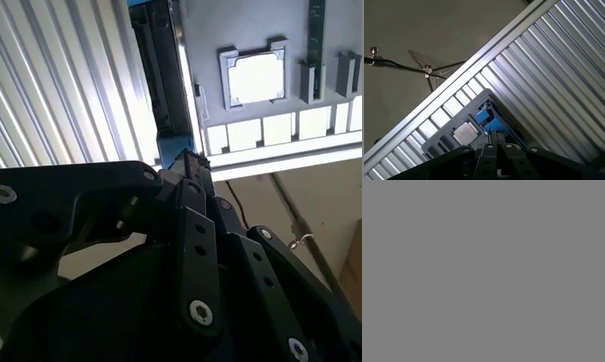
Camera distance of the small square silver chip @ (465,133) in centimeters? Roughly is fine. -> 32
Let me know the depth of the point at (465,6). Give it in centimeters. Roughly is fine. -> 101
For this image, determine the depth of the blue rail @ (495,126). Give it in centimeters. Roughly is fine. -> 18
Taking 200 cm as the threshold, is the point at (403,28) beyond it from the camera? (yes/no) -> no
